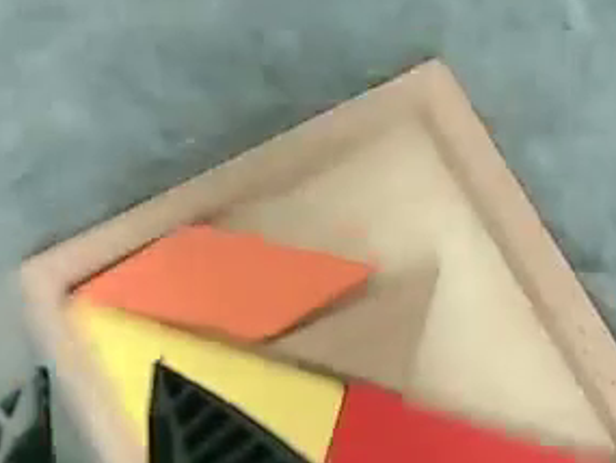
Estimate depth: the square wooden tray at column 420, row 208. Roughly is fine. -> The camera is 23 centimetres from the square wooden tray at column 420, row 208.
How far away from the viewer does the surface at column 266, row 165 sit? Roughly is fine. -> Roughly 23 centimetres from the viewpoint.
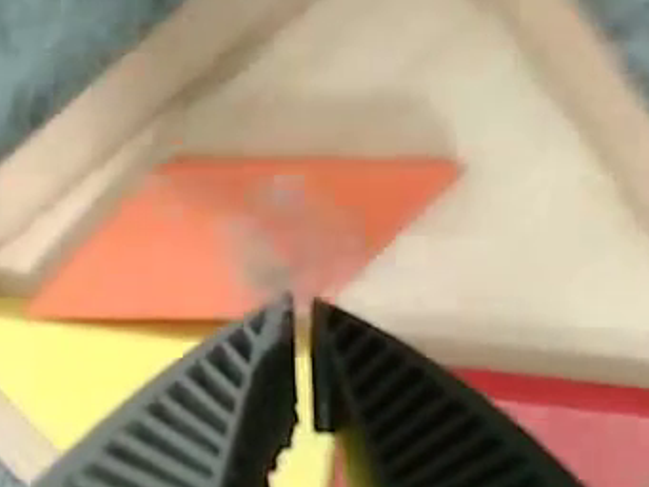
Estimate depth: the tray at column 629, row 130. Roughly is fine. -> The camera is 14 centimetres from the tray at column 629, row 130.
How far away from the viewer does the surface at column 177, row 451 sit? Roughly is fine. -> Roughly 9 centimetres from the viewpoint.
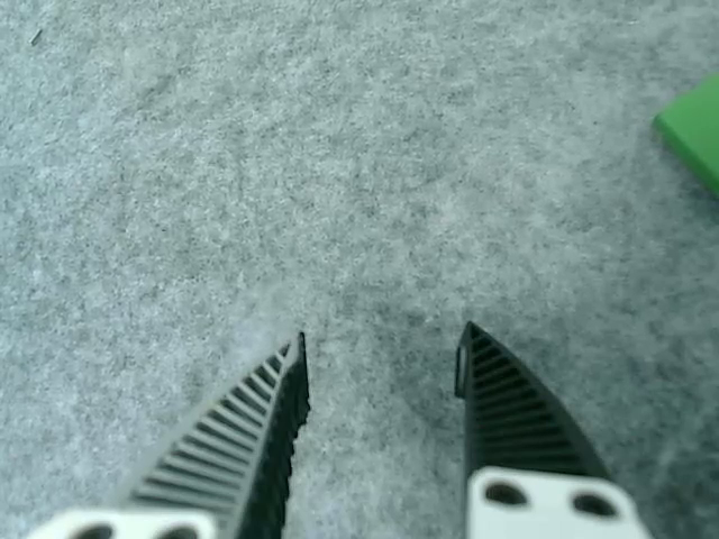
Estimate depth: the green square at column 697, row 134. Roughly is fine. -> The camera is 13 centimetres from the green square at column 697, row 134.
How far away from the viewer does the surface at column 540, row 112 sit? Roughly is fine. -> Roughly 15 centimetres from the viewpoint.
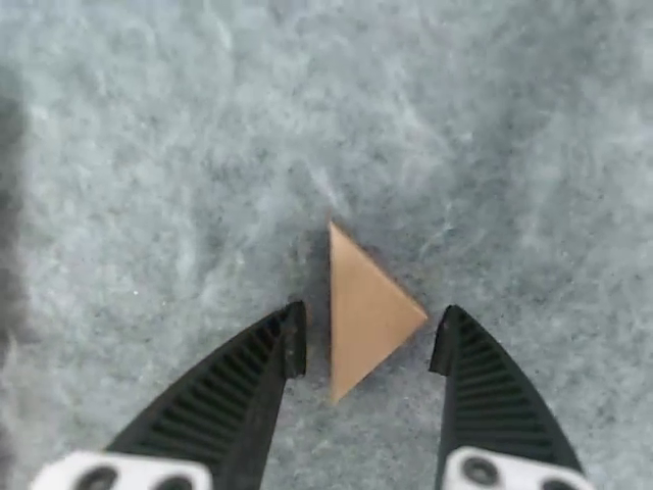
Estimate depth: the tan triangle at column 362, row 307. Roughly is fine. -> The camera is 12 centimetres from the tan triangle at column 362, row 307.
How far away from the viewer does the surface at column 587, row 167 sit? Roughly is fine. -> Roughly 13 centimetres from the viewpoint.
